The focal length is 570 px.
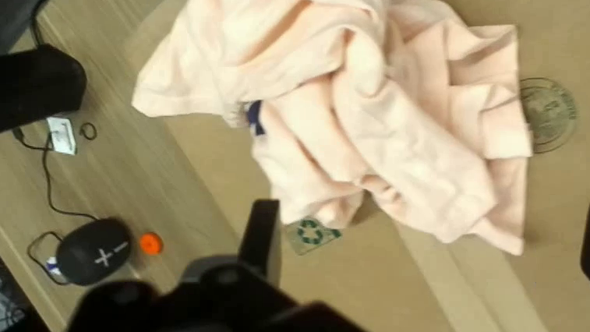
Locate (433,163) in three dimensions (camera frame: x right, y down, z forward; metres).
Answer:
(0.087, -0.002, 0.354)

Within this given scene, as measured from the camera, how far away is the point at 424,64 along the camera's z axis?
1.166ft

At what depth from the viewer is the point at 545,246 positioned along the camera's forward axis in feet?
1.286

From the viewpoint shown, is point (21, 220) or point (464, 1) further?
point (21, 220)

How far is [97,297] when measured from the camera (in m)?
0.108

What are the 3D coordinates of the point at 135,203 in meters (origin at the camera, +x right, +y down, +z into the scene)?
(-0.269, 0.062, 0.990)

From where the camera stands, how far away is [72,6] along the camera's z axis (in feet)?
2.972

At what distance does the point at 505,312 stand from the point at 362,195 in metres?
0.137

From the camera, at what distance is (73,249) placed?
3.117 ft

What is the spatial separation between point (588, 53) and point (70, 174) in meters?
0.920

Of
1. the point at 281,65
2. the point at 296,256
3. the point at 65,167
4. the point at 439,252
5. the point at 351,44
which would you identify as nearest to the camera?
the point at 351,44

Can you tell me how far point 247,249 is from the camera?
0.429 feet

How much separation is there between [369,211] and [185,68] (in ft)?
0.615

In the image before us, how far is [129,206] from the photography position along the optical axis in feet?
3.279

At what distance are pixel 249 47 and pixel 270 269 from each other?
26.2cm

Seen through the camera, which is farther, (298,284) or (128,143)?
(128,143)

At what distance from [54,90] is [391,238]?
0.664 meters

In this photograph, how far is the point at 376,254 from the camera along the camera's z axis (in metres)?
0.464

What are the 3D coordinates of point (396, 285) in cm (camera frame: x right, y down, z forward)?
(8.3, 9.7, 46.5)

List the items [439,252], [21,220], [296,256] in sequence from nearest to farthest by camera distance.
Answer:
[439,252], [296,256], [21,220]

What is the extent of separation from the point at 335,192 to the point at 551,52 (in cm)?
16.5

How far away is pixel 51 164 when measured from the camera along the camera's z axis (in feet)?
3.490
